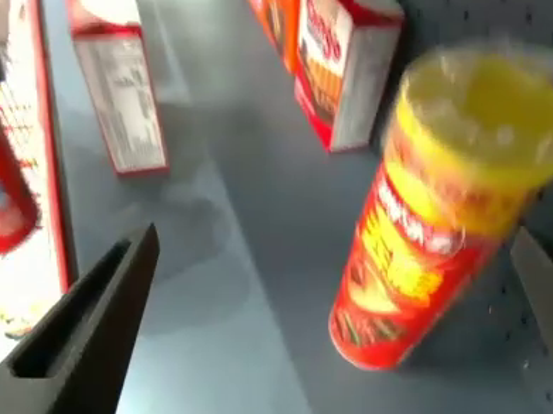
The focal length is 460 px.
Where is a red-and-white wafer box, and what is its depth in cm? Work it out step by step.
Location: (105, 23)
Edge pixels: (89, 90), (148, 78)
Size in pixels = √((148 - 89)² + (90 - 78)²) = 60 px
True size ≈ 4.4 cm
Depth = focal length × true size / size in pixels = 460 × 4.4 / 60 = 33.7 cm
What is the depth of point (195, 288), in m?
0.360
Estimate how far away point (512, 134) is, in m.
0.180
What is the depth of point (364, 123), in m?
0.435
